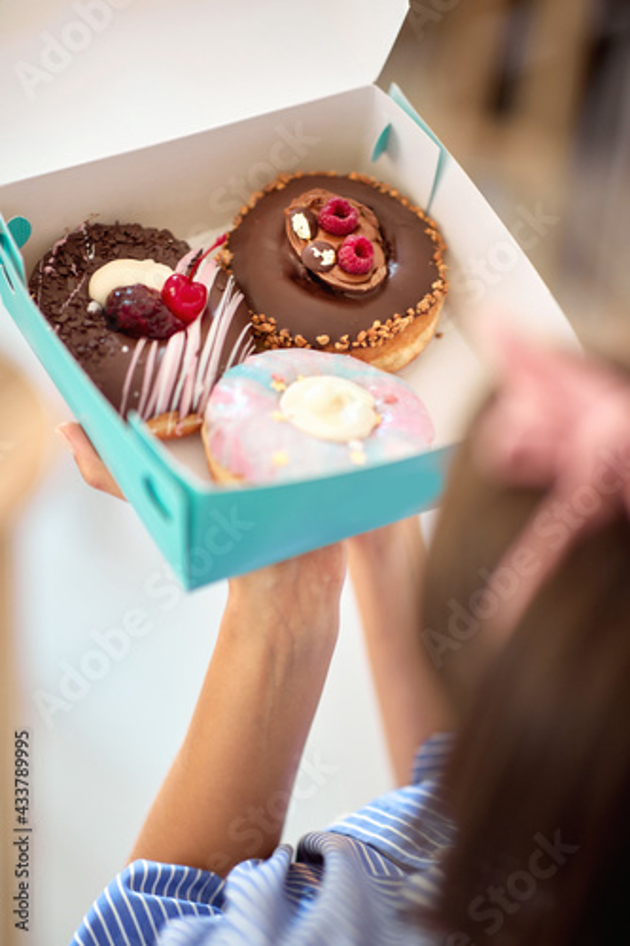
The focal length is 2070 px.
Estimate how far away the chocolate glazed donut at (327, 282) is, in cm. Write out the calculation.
Edges: (222, 268), (446, 268)
Real size ≈ 8.8 cm
Size in the image = 446 − 222 = 224 px
Depth = focal length × real size ÷ size in the image = 2070 × 8.8 ÷ 224 = 81.3 cm
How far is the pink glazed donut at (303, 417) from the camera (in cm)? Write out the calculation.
Edges: (202, 441), (421, 401)
Real size ≈ 8.1 cm
Size in the image = √((421 − 202)² + (441 − 401)²) = 223 px
Depth = focal length × real size ÷ size in the image = 2070 × 8.1 ÷ 223 = 75.2 cm
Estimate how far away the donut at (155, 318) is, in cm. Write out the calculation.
Edges: (29, 294), (242, 294)
Real size ≈ 8.0 cm
Size in the image = 242 − 29 = 213 px
Depth = focal length × real size ÷ size in the image = 2070 × 8.0 ÷ 213 = 77.7 cm
